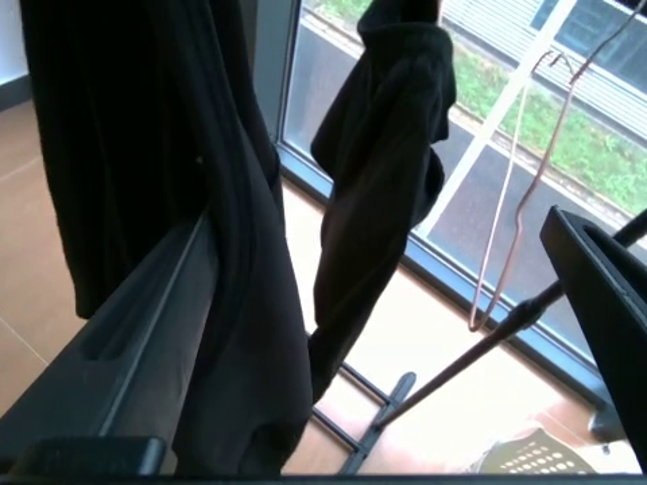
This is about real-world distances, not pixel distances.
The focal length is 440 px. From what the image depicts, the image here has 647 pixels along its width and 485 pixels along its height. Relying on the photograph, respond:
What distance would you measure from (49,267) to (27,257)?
0.070 meters

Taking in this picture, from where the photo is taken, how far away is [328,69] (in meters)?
1.413

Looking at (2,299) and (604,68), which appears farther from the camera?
(2,299)

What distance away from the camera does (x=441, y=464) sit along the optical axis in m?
1.311

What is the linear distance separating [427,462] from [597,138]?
103.5 centimetres

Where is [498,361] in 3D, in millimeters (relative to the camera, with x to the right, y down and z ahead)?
(629, 428, 1515)

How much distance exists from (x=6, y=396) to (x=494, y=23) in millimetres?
1507

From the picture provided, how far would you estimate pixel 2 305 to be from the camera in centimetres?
126.7

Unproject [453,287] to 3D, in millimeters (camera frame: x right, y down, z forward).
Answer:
(465, 161, 1514)

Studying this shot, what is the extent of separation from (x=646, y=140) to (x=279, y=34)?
1.086m

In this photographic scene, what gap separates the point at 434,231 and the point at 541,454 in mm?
758

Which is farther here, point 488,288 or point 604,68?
point 488,288

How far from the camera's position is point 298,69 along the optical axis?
1.497 meters

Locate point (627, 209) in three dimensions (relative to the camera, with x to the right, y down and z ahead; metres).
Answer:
(0.769, -0.083, 1.041)

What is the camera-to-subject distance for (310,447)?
1236 mm

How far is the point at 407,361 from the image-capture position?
1.442 meters

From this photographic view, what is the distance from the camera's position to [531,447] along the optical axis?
107.8 centimetres

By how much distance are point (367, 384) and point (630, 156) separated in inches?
37.76

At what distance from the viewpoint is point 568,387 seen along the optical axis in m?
1.495

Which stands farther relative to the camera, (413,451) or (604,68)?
(413,451)

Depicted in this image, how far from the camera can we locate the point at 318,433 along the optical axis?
1278 mm
